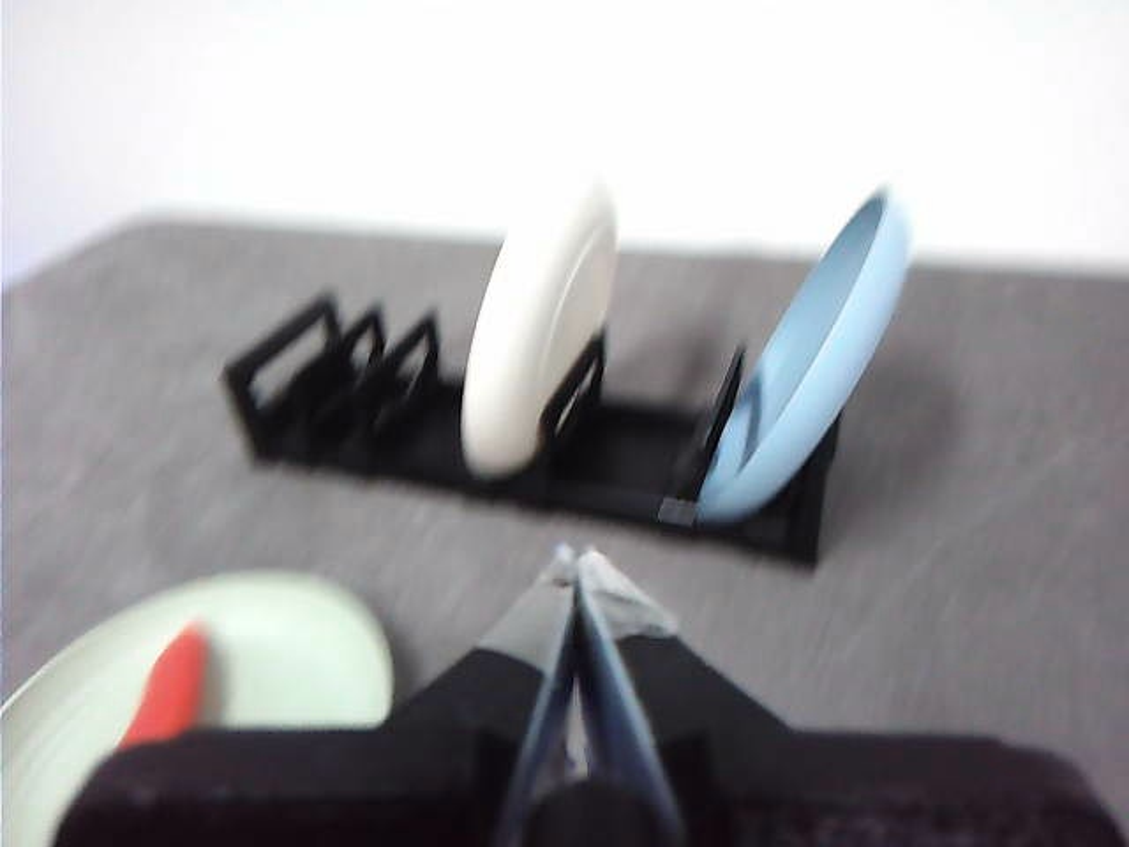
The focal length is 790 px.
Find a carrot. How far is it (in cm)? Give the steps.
Location: (168, 689)
Edges: (146, 680), (203, 704)
Size in pixels = sqrt((203 - 146)^2 + (704 - 680)^2) = 62 px
Actual size: about 3.2 cm
Depth = focal length * actual size / size in pixels = 790 * 3.2 / 62 = 40.8 cm
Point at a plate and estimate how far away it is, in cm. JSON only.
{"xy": [265, 662], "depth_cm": 43.6}
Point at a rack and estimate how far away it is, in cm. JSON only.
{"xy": [609, 468], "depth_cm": 53.3}
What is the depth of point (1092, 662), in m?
0.39
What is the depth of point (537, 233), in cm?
40.1
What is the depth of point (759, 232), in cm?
78.7
